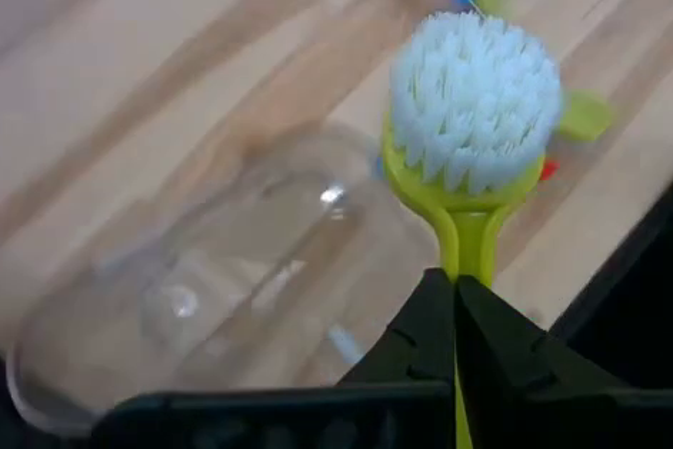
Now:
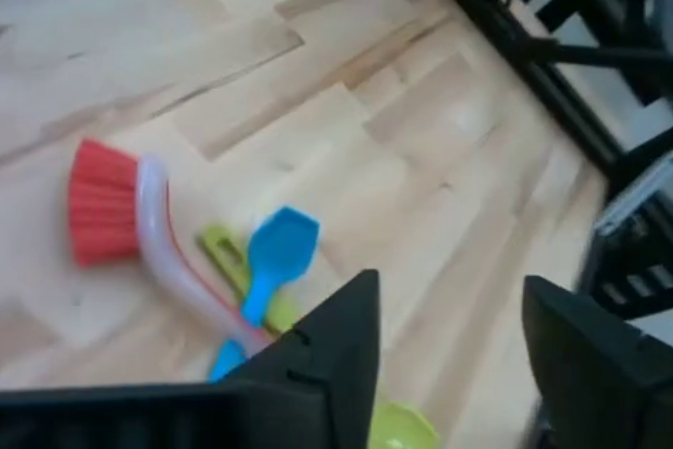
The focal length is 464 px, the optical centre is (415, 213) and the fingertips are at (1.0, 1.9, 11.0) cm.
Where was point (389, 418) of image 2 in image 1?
[575, 104]
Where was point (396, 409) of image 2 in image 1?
[582, 97]
